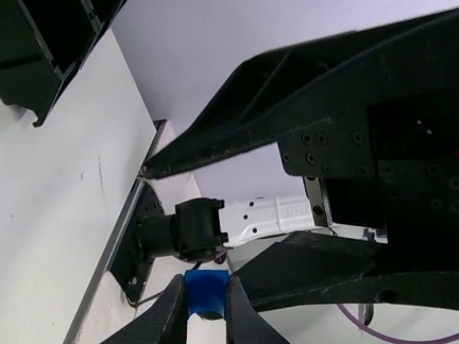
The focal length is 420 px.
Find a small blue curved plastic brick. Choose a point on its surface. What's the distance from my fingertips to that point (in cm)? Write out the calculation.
Where the fingertips would meet: pixel (207, 282), depth ≈ 14.9 cm
Small blue curved plastic brick: pixel (205, 284), depth ≈ 14.3 cm
Ahead = object depth - fingertip depth = 14.3 - 14.9 = -0.6 cm
Right of the fingertips ≈ 0.0 cm
Down from the fingertips ≈ 0.0 cm
Straight-line distance = √(ahead² + right² + down²) = √((-0.6)² + 0.0² + 0.0²) = 0.6 cm
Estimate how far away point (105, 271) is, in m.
0.543
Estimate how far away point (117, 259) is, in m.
0.567
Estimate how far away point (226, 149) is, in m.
0.146
